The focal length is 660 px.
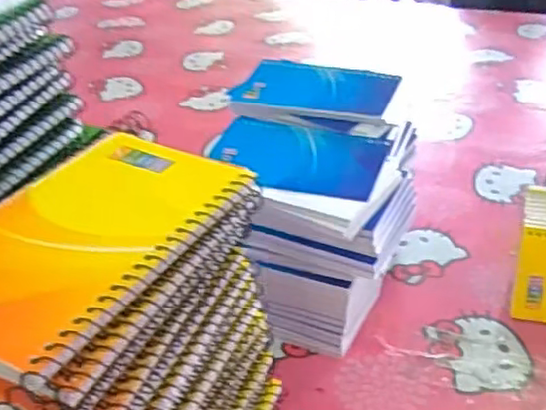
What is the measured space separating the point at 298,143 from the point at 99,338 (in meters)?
0.292

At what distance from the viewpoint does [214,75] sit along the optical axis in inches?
39.45

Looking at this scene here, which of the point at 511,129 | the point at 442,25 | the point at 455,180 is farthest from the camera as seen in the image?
the point at 442,25

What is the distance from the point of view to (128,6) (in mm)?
1317

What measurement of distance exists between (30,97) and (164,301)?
16.6 cm

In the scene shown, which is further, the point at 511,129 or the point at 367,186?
the point at 511,129

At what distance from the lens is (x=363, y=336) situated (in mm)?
519

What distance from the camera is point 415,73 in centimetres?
96.2

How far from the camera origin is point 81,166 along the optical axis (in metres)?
0.312

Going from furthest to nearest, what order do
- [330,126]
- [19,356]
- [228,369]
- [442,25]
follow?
[442,25] → [330,126] → [228,369] → [19,356]

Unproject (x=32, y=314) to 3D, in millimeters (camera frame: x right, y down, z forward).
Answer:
(-83, 39, 239)

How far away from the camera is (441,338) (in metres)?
0.510

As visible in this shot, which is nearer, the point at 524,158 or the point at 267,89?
the point at 267,89

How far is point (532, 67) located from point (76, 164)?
0.842 m

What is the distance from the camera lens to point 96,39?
1123 mm

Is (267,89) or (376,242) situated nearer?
(376,242)

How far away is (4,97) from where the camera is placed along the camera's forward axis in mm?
351

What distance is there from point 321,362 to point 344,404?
46 mm

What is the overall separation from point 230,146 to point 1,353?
302mm

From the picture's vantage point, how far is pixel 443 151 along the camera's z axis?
75.7cm

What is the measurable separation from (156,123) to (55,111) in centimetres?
48.2

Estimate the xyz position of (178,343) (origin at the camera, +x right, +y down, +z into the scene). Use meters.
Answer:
(-0.039, 0.059, 0.282)

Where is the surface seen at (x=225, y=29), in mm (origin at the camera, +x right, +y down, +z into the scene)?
(-77, -296, 1147)
